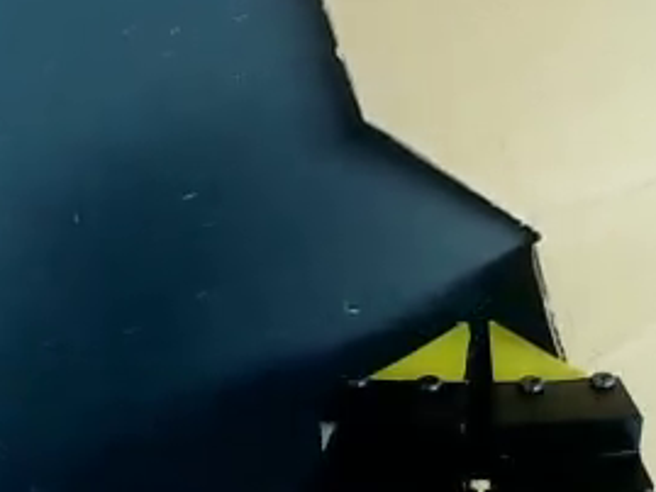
- Compute the depth difference, the cardboard seen at (652, 86) minus pixel (408, 366). Measure in cm. Round it. Number only.
= 4
- closer to camera: pixel (406, 235) or pixel (601, 456)?
= pixel (601, 456)
- In this picture, how far from the camera is pixel (213, 101), in cm? Round it. Number only.
= 12
- I want to know how far pixel (408, 366) is from the cardboard seen at (652, 86). Measure in cm. Round it. Number only.
= 13
- Please tell me the depth of pixel (481, 110) as seen from the camera. Measure in cm. Round it. Number only.
= 13
- Please tell me the depth of pixel (506, 317) as seen from the camera. Measure in cm. Round it. Number only.
= 13
